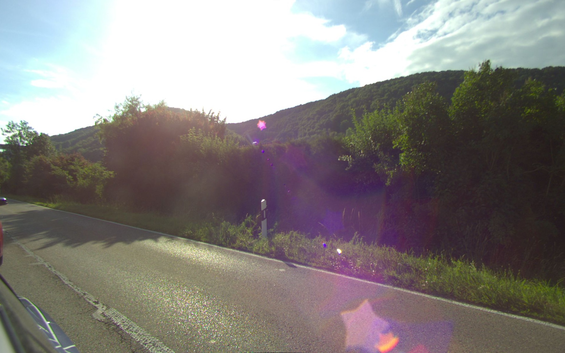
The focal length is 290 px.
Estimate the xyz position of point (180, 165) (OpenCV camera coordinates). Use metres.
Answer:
(-5.15, -0.51, 15.46)

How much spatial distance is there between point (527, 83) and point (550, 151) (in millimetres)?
1571

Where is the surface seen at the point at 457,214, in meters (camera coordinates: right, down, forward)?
(3.70, 0.78, 6.06)

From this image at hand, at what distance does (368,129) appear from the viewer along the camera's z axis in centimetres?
914

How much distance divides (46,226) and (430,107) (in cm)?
1231

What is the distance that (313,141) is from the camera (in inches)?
411

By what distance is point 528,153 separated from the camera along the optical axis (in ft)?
20.2

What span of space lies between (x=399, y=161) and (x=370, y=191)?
74.4 inches

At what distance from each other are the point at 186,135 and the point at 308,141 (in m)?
10.8

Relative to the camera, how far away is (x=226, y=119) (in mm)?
27160

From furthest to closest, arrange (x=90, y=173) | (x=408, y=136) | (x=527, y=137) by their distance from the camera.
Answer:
(x=90, y=173)
(x=408, y=136)
(x=527, y=137)

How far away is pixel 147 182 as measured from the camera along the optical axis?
20256mm

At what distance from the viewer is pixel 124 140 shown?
1888cm

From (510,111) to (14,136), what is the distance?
7227cm

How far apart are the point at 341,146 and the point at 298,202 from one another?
269 centimetres

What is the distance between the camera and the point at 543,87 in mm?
6147

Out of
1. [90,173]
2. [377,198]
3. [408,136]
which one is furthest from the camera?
[90,173]

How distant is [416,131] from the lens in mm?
6782

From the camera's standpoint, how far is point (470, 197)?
5963mm

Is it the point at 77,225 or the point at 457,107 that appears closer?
the point at 457,107

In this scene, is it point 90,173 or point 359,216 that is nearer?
point 359,216

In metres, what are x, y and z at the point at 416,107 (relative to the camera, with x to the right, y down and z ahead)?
(3.38, -1.62, 7.18)

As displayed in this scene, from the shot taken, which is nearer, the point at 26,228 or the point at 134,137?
the point at 26,228
